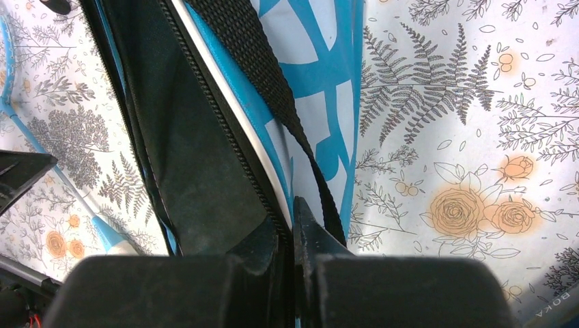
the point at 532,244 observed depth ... 0.231 m
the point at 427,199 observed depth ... 0.251 m
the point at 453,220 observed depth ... 0.247 m
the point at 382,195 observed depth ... 0.263 m
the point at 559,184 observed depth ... 0.220 m
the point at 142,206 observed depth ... 0.353 m
